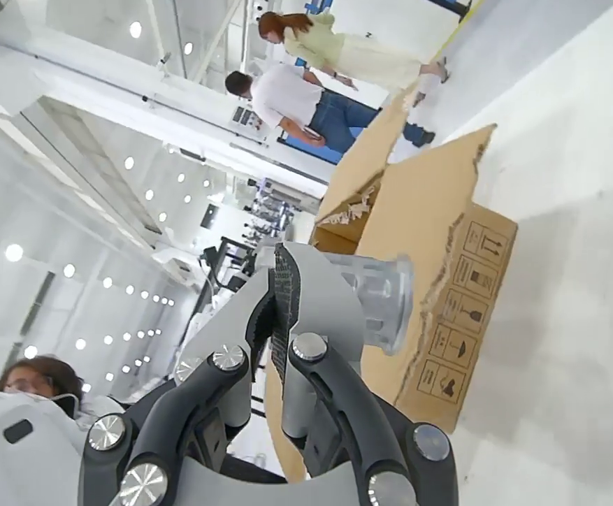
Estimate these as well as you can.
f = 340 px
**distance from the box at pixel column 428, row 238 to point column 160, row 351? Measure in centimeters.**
approx. 705.4 cm

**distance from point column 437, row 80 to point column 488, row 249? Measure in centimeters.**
approx. 300.7 cm

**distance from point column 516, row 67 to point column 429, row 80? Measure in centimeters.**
approx. 140.9 cm

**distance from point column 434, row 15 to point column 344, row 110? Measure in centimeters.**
approx. 133.8 cm

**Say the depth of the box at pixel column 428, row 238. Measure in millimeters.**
approx. 256 mm

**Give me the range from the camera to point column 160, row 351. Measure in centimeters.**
approx. 632.8 cm

